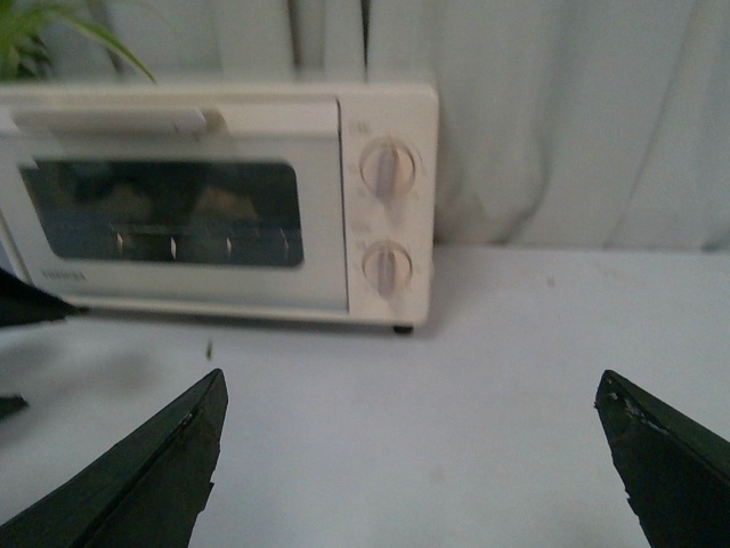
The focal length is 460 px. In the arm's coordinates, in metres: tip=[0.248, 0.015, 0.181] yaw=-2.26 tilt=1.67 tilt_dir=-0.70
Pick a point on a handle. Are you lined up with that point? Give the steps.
Handle: at (110, 117)
Going straight down, the gripper lands: below the picture
Offset right in the picture ≈ -0.179 m
Offset up in the picture ≈ 0.239 m
Picture right, in the arm's axes = (cos(yaw), sin(yaw)) = (cos(-2.26), sin(-2.26)) = (-0.636, -0.772)
Picture up, in the arm's axes = (-sin(yaw), cos(yaw)) = (0.772, -0.636)
Move = offset right × picture right + offset up × picture up = -0.179 × (-0.636, -0.772) + 0.239 × (0.772, -0.636) = (0.298, -0.014) m
Goal = tip + move = (0.248, 0.015) + (0.298, -0.014) = (0.546, 0.001) m
Distance to move = √(0.298² + (-0.014)²) = 0.298 m
Lined up (within 0.02 m)? 0.298 ≥ 0.02, so no
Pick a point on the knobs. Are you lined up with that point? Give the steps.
Knobs: at (389, 170)
Going straight down, the gripper lands: below the picture
Offset right in the picture ≈ 0.008 m
Offset up in the picture ≈ 0.218 m
Picture right, in the arm's axes = (cos(yaw), sin(yaw)) = (cos(-2.26), sin(-2.26)) = (-0.636, -0.772)
Picture up, in the arm's axes = (-sin(yaw), cos(yaw)) = (0.772, -0.636)
Move = offset right × picture right + offset up × picture up = 0.008 × (-0.636, -0.772) + 0.218 × (0.772, -0.636) = (0.163, -0.145) m
Goal = tip + move = (0.248, 0.015) + (0.163, -0.145) = (0.411, -0.130) m
Distance to move = √(0.163² + (-0.145)²) = 0.218 m
Lined up (within 0.02 m)? 0.218 ≥ 0.02, so no
